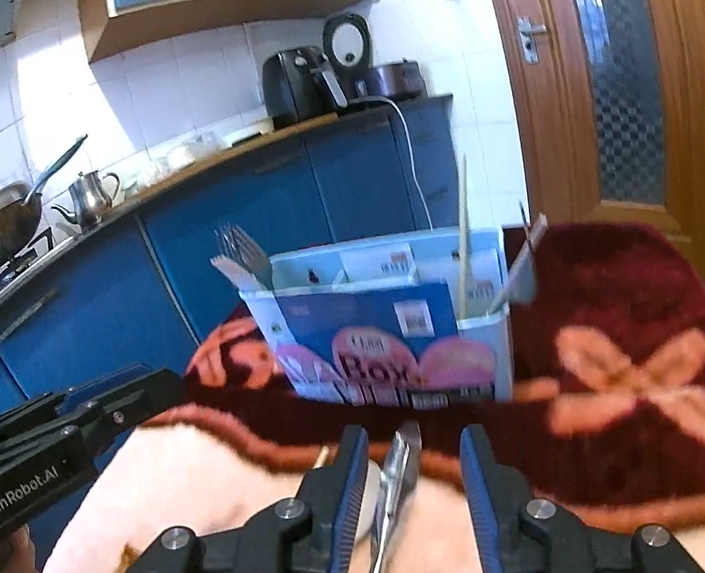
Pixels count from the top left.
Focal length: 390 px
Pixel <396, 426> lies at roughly 26.0 centimeters from the camera.
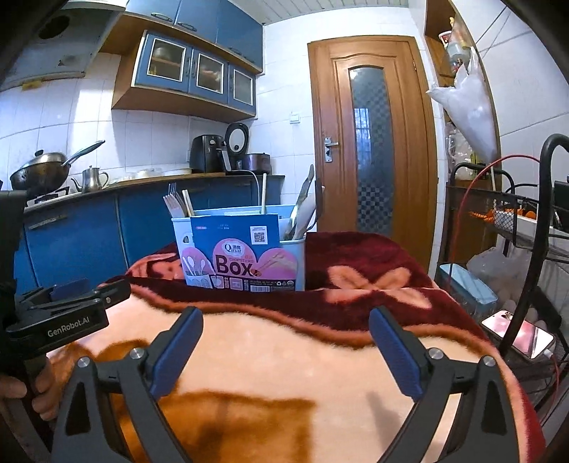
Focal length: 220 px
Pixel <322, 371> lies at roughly 15.2 centimeters from the camera.
